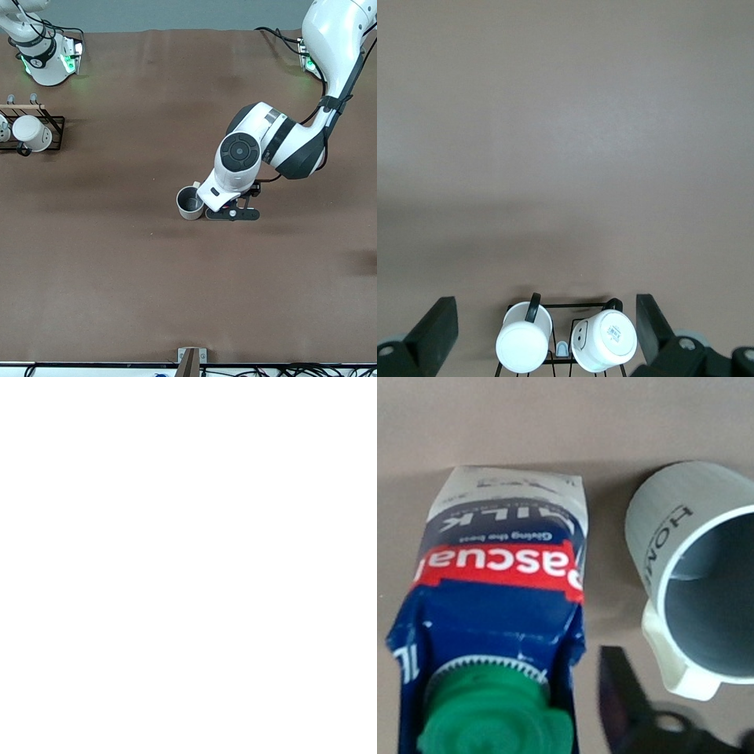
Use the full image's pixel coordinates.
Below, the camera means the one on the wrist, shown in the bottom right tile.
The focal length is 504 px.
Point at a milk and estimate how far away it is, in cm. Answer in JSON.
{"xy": [499, 615], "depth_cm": 11.8}
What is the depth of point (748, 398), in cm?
27.6
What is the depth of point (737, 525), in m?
0.288
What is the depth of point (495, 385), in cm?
28.2
